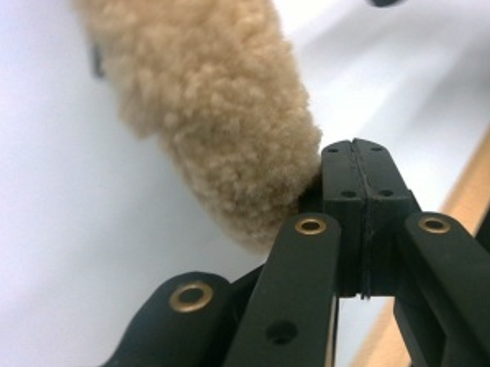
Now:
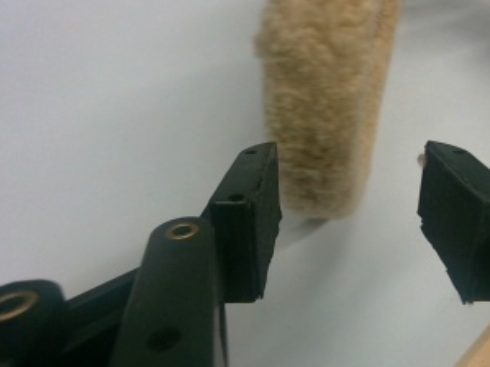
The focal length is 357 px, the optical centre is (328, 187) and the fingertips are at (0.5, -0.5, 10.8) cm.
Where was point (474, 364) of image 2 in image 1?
[374, 361]
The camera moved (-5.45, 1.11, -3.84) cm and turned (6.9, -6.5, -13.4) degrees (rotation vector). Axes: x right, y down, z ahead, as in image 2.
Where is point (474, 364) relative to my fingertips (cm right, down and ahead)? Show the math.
Match in image 1: (374, 361)
Lens distortion: small
With the camera's turn undone = (374, 361) rotated by (-6.9, 6.5, 13.4) degrees = (369, 432)
Parallax in x = 369 - 474 = -105 px
Pixels from centre = 369 - 328 = 41 px
Depth = (focal length × move right - pixels from centre × move ahead) / parallax = (357 × (-5.45) - 41 × (-3.84)) / (-105) = (-1945.65 - (-157.44)) / (-105) = -1788.21 / (-105) = 17.0 cm
Right of the camera = (x - centre x) × depth / focal length = (474 - 328) × 17.0 / 357 = 7.0 cm
Down from the camera = (y - centre y) × depth / focal length = (364 - 187) × 17.0 / 357 = 8.4 cm
Offset = (right, down, depth) - fingertips = (7.0, 8.4, 17.0) - (0.5, -0.5, 10.8) = (6.5, 8.9, 6.2) cm
Is that point where the fingertips would close? no
